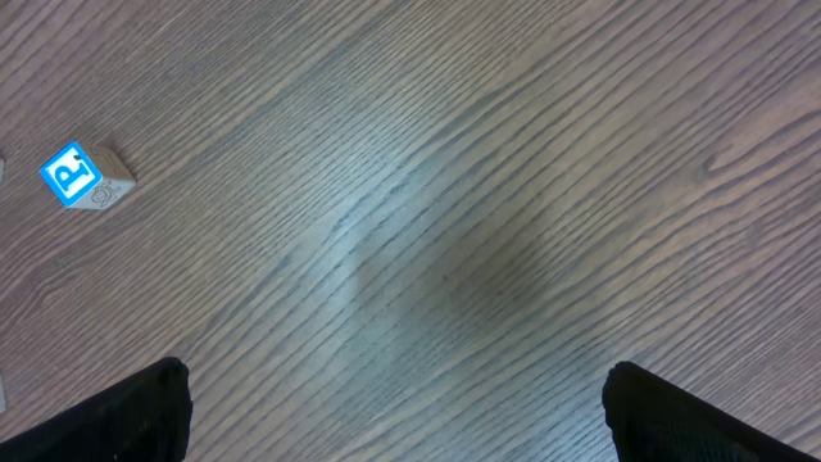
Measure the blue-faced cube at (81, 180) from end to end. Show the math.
True size ≈ 4.2 cm
Opposite edges: (59, 199), (114, 154)
Size in the image = sqrt((114 - 59)^2 + (199 - 154)^2) = 71 px
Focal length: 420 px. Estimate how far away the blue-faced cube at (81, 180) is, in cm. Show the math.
Distance = focal length * true size / size in the image = 420 * 4.2 / 71 = 24.8 cm
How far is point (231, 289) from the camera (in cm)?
27.6
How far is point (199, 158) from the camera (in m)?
0.275
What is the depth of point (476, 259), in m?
0.266
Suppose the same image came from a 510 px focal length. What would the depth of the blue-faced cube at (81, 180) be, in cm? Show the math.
Distance = focal length * true size / size in the image = 510 * 4.2 / 71 = 30.2 cm
